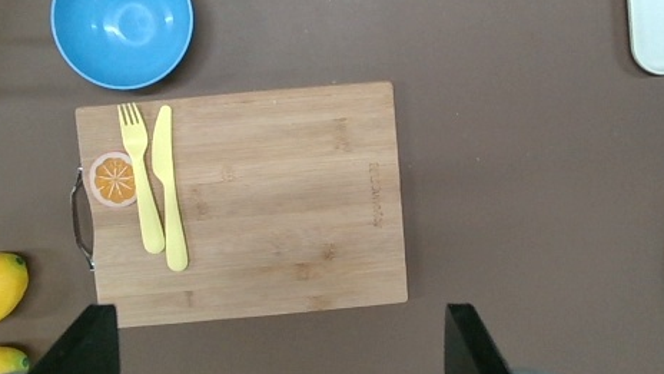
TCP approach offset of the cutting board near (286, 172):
41 cm
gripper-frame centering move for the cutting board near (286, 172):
left: 2 cm, down: 4 cm
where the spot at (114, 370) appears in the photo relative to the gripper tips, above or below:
below
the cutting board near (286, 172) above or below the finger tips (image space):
above
